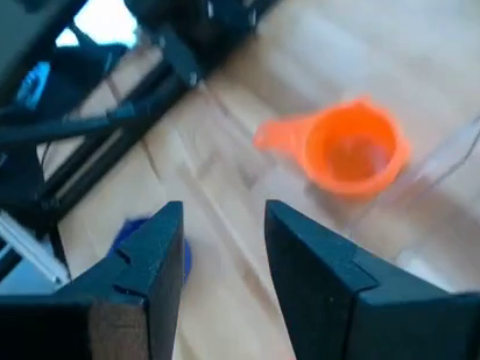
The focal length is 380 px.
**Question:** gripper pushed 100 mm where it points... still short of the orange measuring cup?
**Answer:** Yep.

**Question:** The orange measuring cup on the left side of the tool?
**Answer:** Nope.

